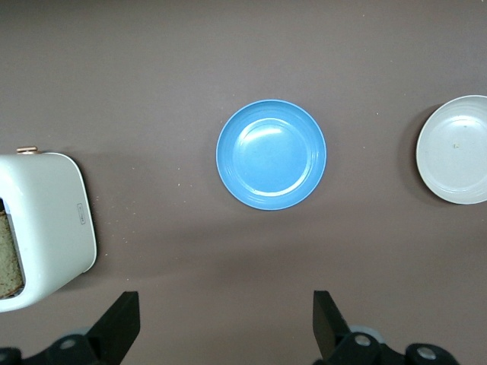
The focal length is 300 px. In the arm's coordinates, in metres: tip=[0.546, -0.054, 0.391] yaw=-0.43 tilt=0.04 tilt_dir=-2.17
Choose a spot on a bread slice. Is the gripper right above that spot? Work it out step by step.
Bread slice: pixel (11, 274)
Where the gripper would land: (242, 192)
Offset right in the picture ≈ -0.315 m
Offset up in the picture ≈ -0.084 m
Picture right, in the arm's axes = (cos(yaw), sin(yaw)) = (cos(-0.43), sin(-0.43)) = (0.909, -0.417)
Picture up, in the arm's axes = (-sin(yaw), cos(yaw)) = (0.417, 0.909)
Move = offset right × picture right + offset up × picture up = -0.315 × (0.909, -0.417) + (-0.084) × (0.417, 0.909) = (-0.321, 0.055) m
New position = tip + move = (0.546, -0.054) + (-0.321, 0.055) = (0.225, 0.001) m
Distance to move = √((-0.321)² + 0.055²) = 0.326 m
Lined up (within 0.02 m)? 0.326 ≥ 0.02, so no
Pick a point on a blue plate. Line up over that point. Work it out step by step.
Blue plate: pixel (271, 146)
Where the gripper would land: (242, 192)
Offset right in the picture ≈ 0.055 m
Offset up in the picture ≈ 0.084 m
Picture right, in the arm's axes = (cos(yaw), sin(yaw)) = (cos(-0.43), sin(-0.43)) = (0.909, -0.417)
Picture up, in the arm's axes = (-sin(yaw), cos(yaw)) = (0.417, 0.909)
Move = offset right × picture right + offset up × picture up = 0.055 × (0.909, -0.417) + 0.084 × (0.417, 0.909) = (0.085, 0.053) m
New position = tip + move = (0.546, -0.054) + (0.085, 0.053) = (0.631, -0.001) m
Distance to move = √(0.085² + 0.053²) = 0.100 m
Lined up before moving (within 0.02 m)? 0.100 ≥ 0.02, so no
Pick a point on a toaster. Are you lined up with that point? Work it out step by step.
Toaster: pixel (42, 192)
Where the gripper would land: (242, 192)
Offset right in the picture ≈ -0.291 m
Offset up in the picture ≈ 0.023 m
Picture right, in the arm's axes = (cos(yaw), sin(yaw)) = (cos(-0.43), sin(-0.43)) = (0.909, -0.417)
Picture up, in the arm's axes = (-sin(yaw), cos(yaw)) = (0.417, 0.909)
Move = offset right × picture right + offset up × picture up = -0.291 × (0.909, -0.417) + 0.023 × (0.417, 0.909) = (-0.255, 0.142) m
New position = tip + move = (0.546, -0.054) + (-0.255, 0.142) = (0.291, 0.088) m
Distance to move = √((-0.255)² + 0.142²) = 0.292 m
Lined up (within 0.02 m)? 0.292 ≥ 0.02, so no
